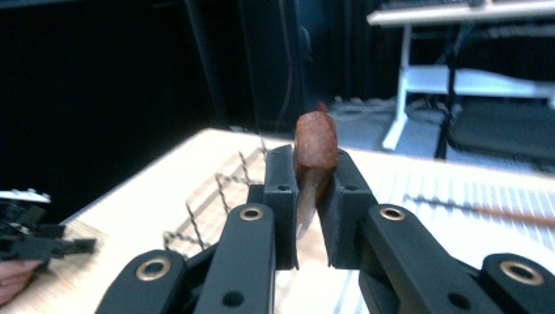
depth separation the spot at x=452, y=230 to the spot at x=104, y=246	0.07 m
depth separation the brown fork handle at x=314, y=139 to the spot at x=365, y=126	1.89 m
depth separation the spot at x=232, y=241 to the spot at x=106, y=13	1.08 m
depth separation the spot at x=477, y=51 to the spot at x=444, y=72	0.35 m
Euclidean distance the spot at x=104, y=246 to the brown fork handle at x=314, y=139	0.52 m
